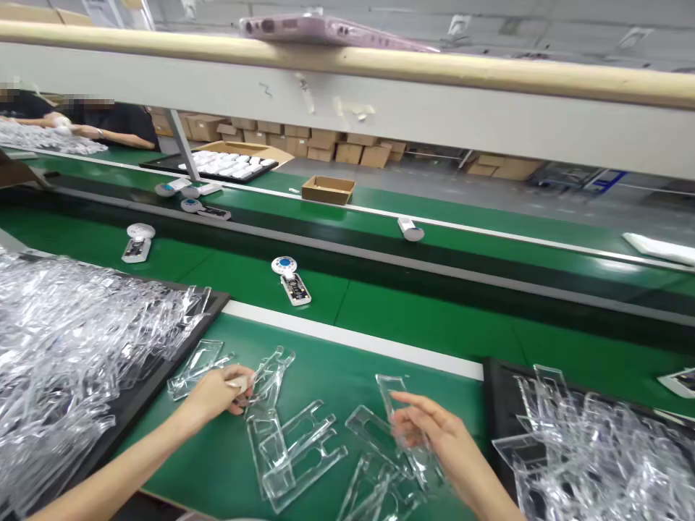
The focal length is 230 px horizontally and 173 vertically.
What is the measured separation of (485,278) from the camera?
27.15 inches

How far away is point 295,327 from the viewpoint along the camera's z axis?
18.39 inches

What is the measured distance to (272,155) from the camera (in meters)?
1.45

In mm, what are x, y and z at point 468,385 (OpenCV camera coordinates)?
(225, 313, 463)

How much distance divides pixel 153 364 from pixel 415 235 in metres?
0.80

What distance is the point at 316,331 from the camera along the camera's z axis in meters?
0.47

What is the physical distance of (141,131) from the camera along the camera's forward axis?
107.9 cm

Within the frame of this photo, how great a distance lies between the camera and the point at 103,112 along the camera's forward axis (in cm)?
98.9

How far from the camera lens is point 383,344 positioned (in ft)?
1.59

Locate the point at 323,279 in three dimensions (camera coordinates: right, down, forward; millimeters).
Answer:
(-68, 67, 609)

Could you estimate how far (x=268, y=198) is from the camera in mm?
992

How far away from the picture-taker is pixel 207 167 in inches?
41.08

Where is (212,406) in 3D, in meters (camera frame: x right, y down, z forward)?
(-0.168, 0.241, 0.265)

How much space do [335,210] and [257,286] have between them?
0.64 meters

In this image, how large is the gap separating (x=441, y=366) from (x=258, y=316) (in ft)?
1.28

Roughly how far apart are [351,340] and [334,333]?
1.46 inches
